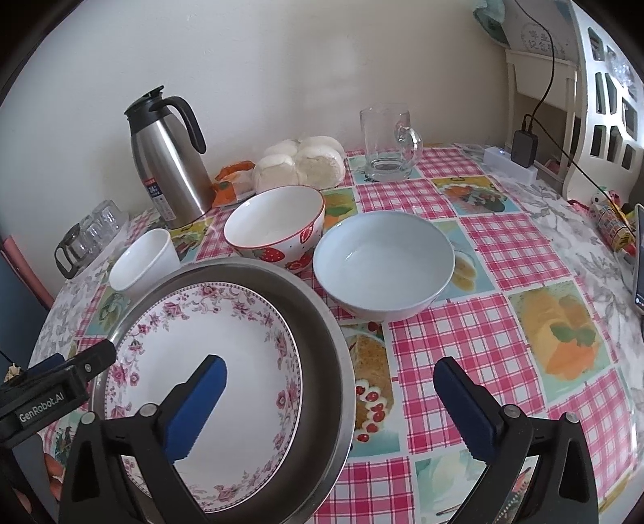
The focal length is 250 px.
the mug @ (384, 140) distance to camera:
35.0 centimetres
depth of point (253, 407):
14.8 centimetres
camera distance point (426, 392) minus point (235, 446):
3.4 centimetres
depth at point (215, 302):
20.1 centimetres
